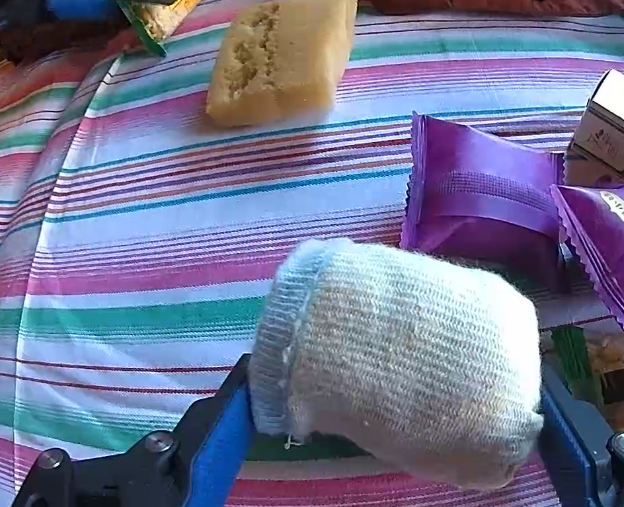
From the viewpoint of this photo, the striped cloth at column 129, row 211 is 17.1 cm away.
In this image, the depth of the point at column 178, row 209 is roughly 16.6 cm.
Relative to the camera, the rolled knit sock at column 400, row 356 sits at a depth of 8.3 cm.
